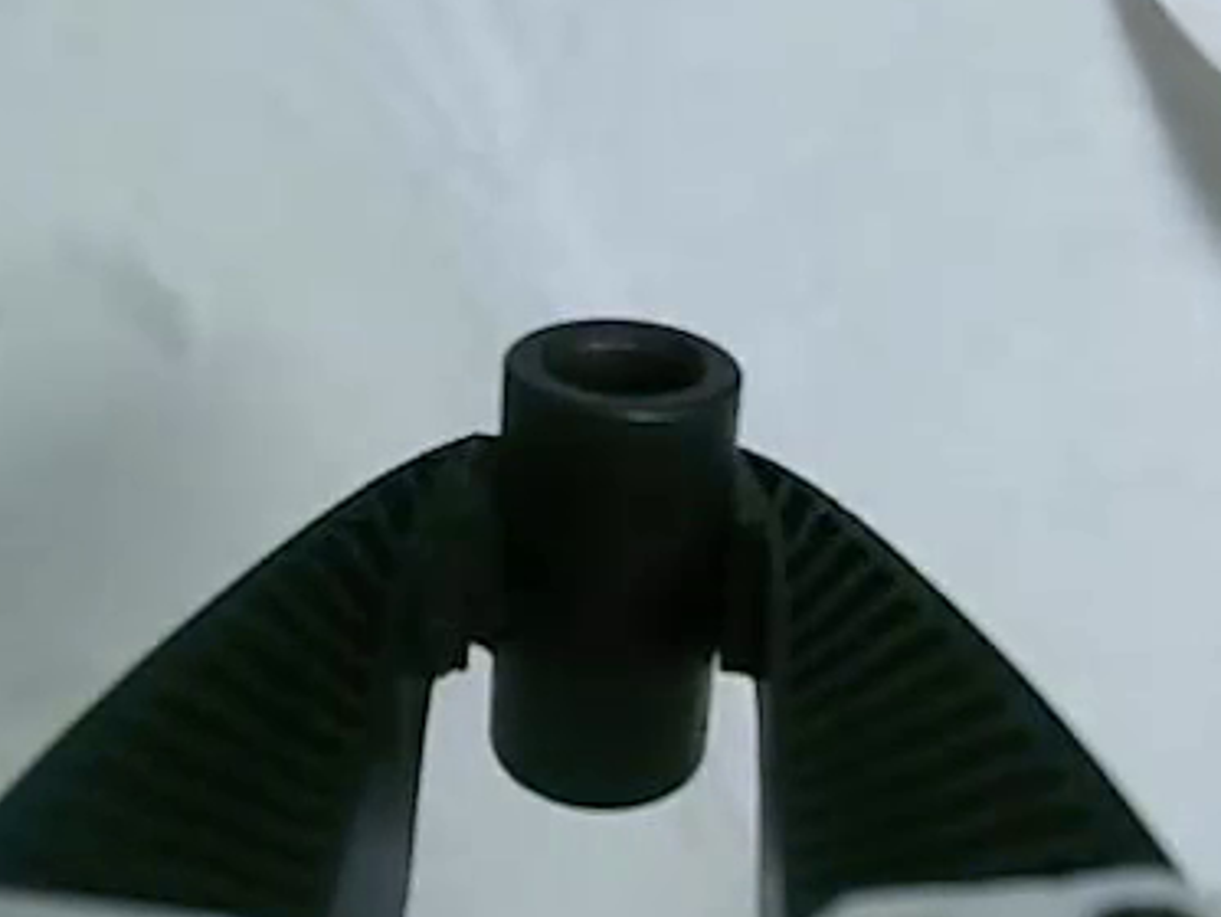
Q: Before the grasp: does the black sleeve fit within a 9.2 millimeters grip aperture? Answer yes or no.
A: No.
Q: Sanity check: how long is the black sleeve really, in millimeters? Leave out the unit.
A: 45
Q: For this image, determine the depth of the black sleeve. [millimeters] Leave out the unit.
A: 125
